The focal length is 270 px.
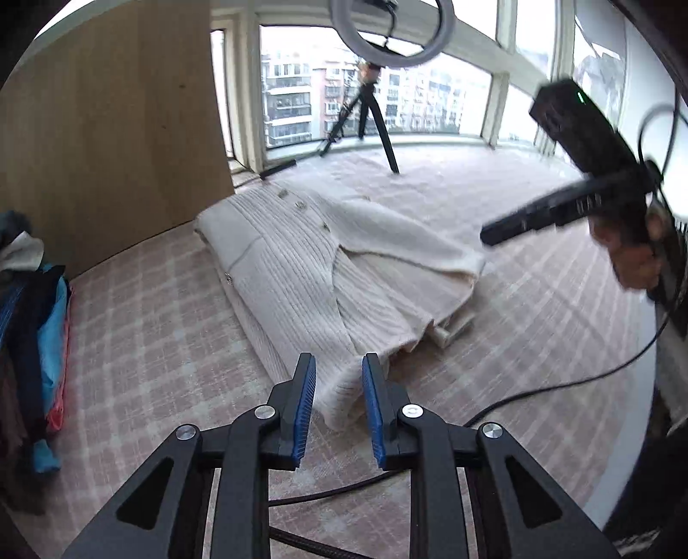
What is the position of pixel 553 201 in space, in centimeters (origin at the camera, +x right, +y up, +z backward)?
(15.1, 6.3, -13.2)

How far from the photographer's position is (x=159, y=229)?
1.026ft

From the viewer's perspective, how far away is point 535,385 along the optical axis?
0.172 m

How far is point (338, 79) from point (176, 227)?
471 mm

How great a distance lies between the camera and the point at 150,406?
0.497ft

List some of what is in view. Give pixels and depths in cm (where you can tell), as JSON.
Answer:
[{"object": "ring light", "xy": [368, 94]}, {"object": "plaid bed cover", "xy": [151, 344], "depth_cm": 18.9}, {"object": "black cable", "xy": [538, 391]}, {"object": "cream ribbed cardigan", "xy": [301, 267], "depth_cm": 19.7}]

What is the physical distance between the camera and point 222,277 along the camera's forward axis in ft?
0.802

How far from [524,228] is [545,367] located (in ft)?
0.436

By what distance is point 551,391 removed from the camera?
166 mm

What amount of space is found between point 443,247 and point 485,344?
0.347ft

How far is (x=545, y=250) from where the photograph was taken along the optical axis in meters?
0.316

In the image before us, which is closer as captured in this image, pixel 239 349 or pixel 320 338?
pixel 320 338

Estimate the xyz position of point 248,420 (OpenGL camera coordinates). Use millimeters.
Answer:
(-27, -39, -69)

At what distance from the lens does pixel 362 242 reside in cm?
25.0

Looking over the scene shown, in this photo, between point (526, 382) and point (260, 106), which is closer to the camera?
point (526, 382)

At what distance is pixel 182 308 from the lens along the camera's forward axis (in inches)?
8.63

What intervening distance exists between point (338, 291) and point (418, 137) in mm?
678

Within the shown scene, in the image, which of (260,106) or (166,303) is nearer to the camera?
(166,303)
